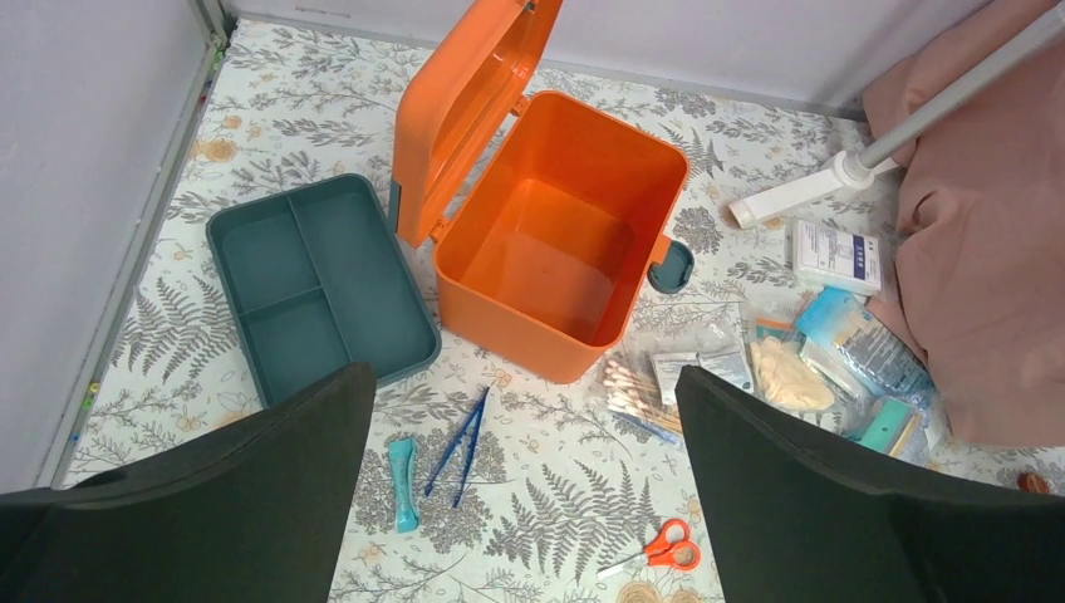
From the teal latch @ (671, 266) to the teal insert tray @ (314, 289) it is 0.32 metres.
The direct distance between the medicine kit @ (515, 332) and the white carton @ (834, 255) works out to 0.39 metres.
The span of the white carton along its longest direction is 0.11 metres.
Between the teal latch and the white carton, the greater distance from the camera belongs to the white carton.
